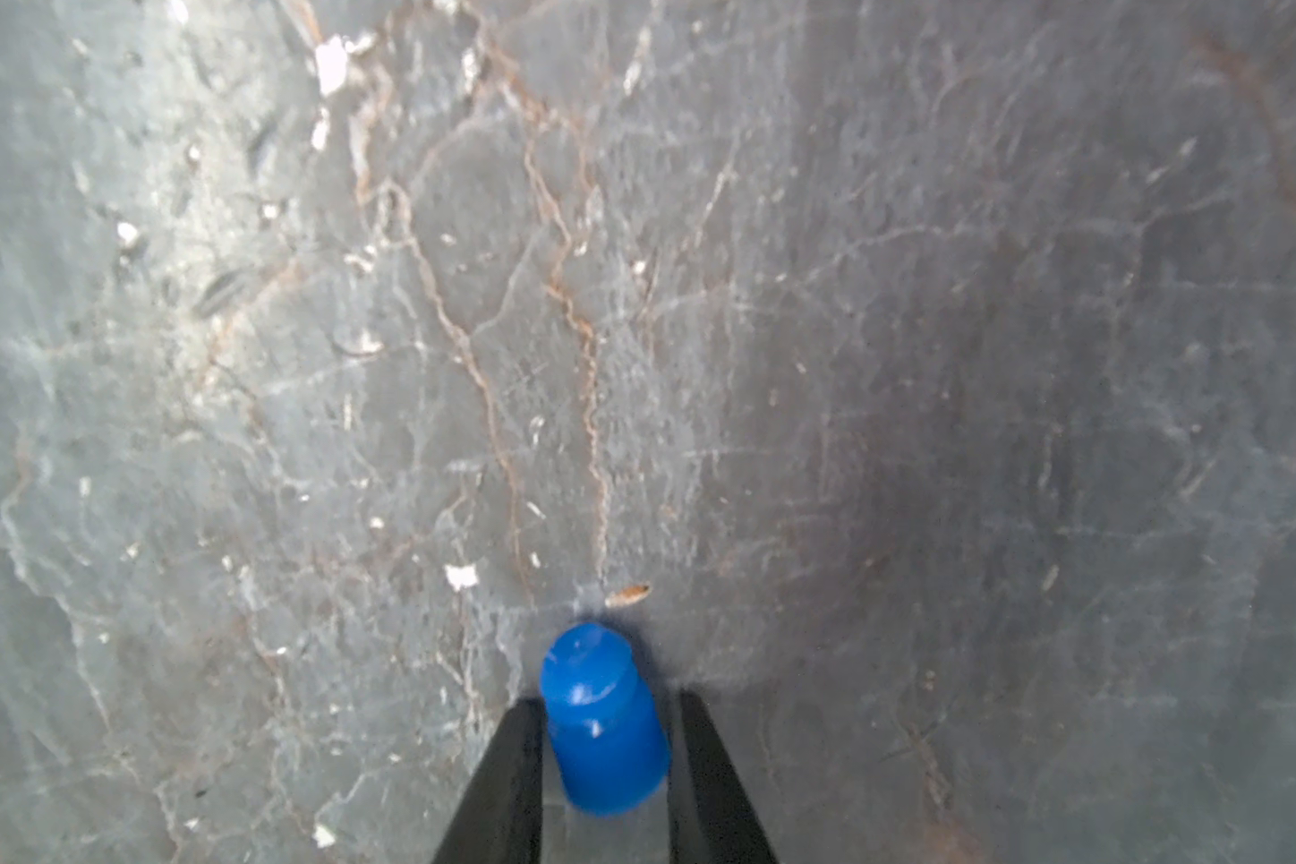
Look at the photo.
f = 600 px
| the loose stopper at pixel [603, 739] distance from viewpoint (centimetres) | 9 |
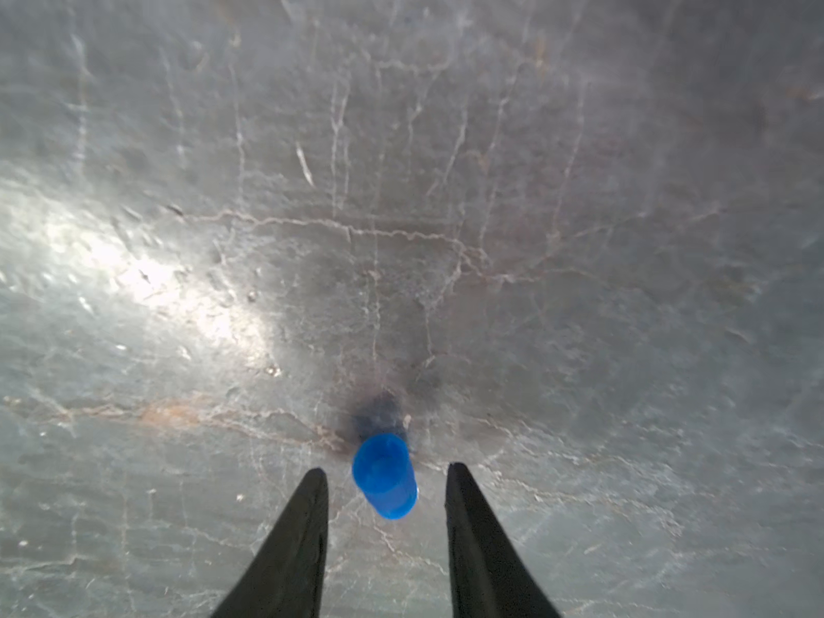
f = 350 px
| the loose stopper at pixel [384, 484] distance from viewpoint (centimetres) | 9 |
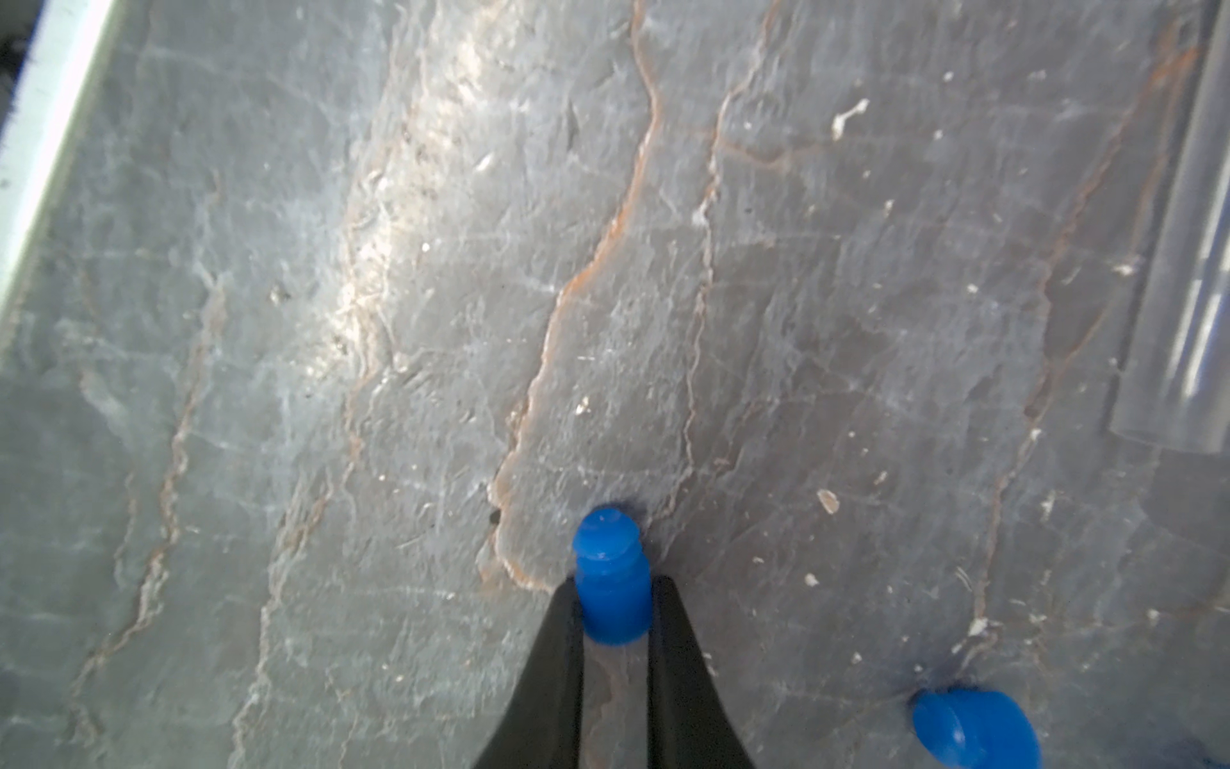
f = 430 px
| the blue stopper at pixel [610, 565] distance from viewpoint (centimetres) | 8 |
